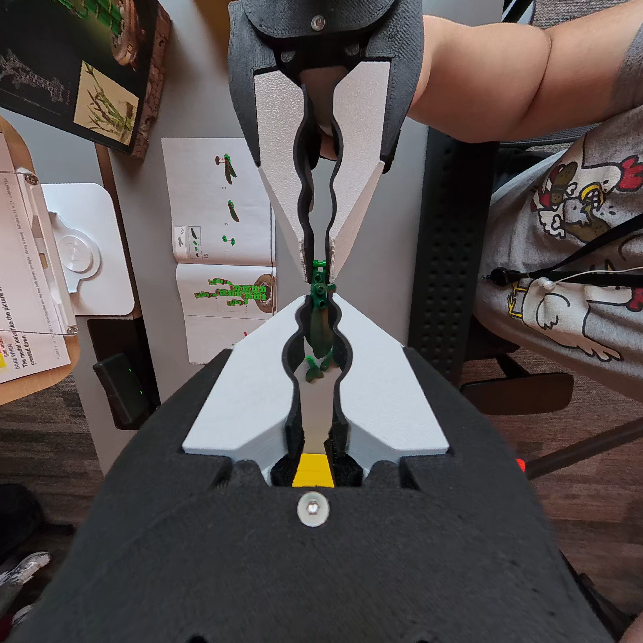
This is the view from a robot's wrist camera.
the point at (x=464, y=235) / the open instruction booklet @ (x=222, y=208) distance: 0.389 metres
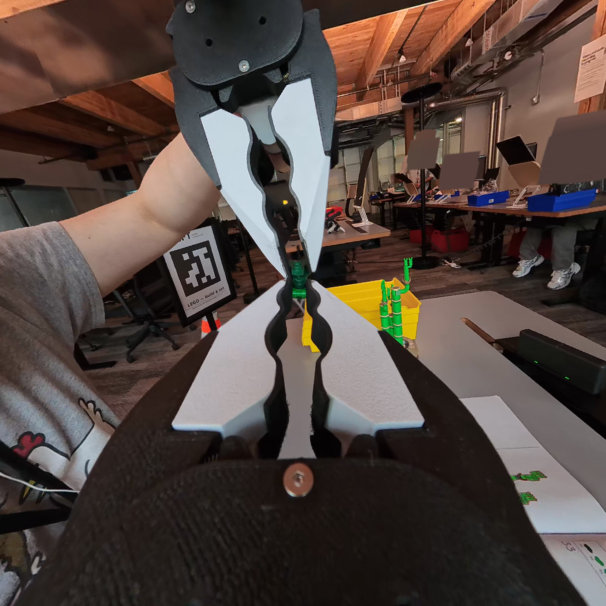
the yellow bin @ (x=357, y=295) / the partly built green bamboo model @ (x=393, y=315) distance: 0.308 metres
